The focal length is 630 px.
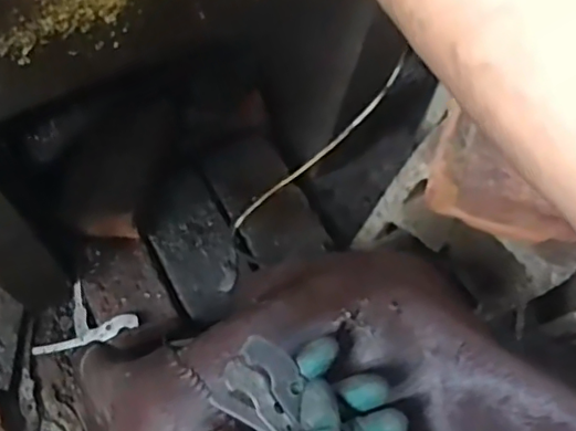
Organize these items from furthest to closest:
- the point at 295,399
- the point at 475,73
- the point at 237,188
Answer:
the point at 237,188, the point at 295,399, the point at 475,73

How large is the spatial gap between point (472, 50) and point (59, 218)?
28.34 inches

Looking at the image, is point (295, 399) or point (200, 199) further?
point (200, 199)

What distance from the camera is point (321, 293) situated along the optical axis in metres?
0.467

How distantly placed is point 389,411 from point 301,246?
0.553m

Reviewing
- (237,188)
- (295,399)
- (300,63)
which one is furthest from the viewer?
(237,188)

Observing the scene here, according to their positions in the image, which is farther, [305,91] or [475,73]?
[305,91]

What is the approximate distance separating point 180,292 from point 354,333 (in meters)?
0.495

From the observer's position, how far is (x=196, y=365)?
43.6cm

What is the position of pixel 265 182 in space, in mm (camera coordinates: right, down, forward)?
(-37, -47, 986)

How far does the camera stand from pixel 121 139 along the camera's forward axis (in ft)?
3.086

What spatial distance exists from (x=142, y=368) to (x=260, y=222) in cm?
50.1

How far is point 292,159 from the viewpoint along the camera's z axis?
99.2 centimetres

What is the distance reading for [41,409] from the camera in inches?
33.29

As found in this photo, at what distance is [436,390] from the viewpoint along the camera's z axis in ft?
1.397

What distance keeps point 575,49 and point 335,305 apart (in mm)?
255

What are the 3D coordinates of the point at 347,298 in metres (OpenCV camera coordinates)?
(0.042, 0.061, 0.457)

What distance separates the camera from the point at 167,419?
41.3 centimetres

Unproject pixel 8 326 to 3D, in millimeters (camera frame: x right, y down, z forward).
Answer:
(-397, 157, 844)

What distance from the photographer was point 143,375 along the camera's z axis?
17.62 inches

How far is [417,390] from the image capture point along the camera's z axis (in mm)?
429

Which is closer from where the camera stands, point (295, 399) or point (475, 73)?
point (475, 73)

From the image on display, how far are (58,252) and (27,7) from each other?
0.505 m
